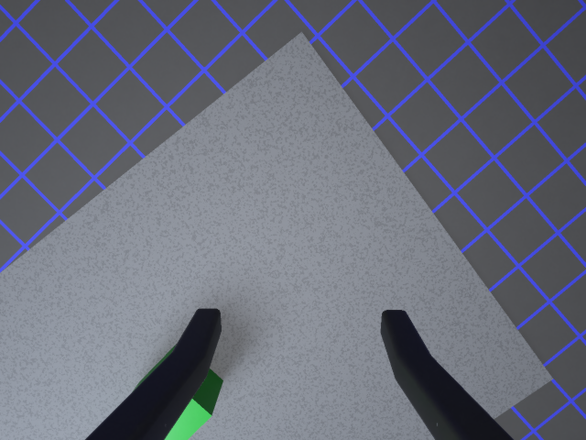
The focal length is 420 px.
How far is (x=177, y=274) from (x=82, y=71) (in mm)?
127

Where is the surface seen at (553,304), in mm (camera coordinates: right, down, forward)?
(158, 51, 253)

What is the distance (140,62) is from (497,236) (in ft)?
0.755

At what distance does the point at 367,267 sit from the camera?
0.818 ft

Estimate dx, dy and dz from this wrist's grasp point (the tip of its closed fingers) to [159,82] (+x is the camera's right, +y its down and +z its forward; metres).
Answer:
(-0.079, -0.117, 0.079)

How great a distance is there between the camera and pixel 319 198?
244 mm

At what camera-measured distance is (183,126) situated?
23.9cm

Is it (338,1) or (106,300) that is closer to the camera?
(338,1)

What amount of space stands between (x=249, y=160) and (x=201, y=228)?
0.161ft

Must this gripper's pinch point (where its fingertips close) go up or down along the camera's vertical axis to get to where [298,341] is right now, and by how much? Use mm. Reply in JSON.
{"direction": "down", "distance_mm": 36}

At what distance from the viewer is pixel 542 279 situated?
251mm

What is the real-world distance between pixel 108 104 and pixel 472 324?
0.824 feet

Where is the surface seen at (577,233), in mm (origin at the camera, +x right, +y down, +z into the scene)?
(168, 8, 247)

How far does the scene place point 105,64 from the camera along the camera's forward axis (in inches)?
9.28

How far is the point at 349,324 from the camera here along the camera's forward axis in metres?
0.254

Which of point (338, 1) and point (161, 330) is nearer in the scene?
point (338, 1)

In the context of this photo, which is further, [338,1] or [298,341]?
[298,341]

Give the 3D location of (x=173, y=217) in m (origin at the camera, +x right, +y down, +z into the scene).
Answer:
(-0.070, -0.001, 0.246)

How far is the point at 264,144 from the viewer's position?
240mm

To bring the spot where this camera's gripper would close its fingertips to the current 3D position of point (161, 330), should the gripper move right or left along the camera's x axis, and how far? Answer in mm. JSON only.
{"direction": "left", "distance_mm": 83}

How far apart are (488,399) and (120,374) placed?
0.752 ft

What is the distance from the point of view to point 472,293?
25.1cm

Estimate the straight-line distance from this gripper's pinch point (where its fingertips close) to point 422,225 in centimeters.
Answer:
12.1

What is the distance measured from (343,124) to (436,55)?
6.4 centimetres

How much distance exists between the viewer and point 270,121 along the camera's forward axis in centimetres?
23.9
